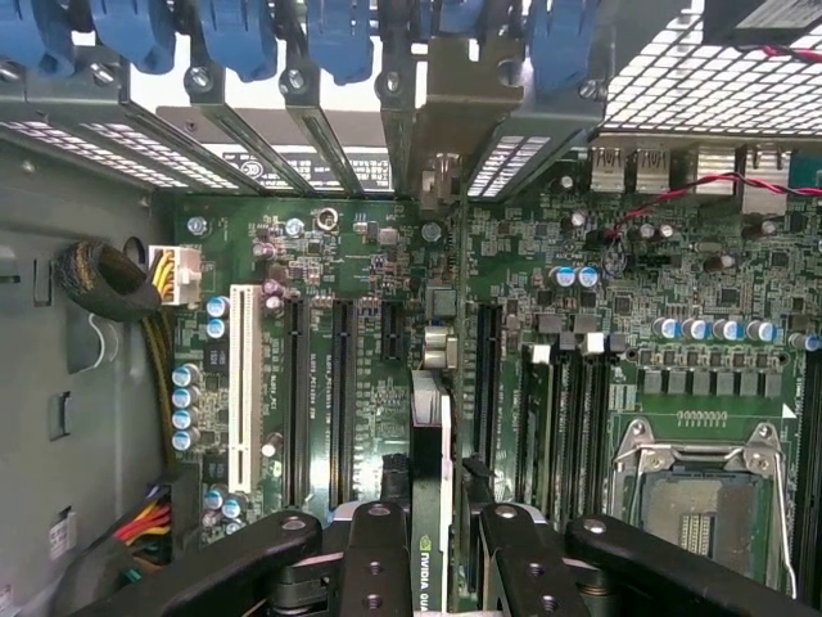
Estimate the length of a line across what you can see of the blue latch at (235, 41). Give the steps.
Real span ≈ 1.3 cm
Edges: (204, 41), (276, 41)
Span in the image = 276 - 204 = 72 px
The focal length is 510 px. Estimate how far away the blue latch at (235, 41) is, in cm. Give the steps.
Distance from the camera = focal length * real span / span in the image = 510 * 1.3 / 72 = 9.2 cm
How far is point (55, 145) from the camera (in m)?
0.140
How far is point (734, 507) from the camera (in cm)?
22.0
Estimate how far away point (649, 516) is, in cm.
22.0
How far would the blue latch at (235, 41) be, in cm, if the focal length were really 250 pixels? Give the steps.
Distance from the camera = focal length * real span / span in the image = 250 * 1.3 / 72 = 4.5 cm
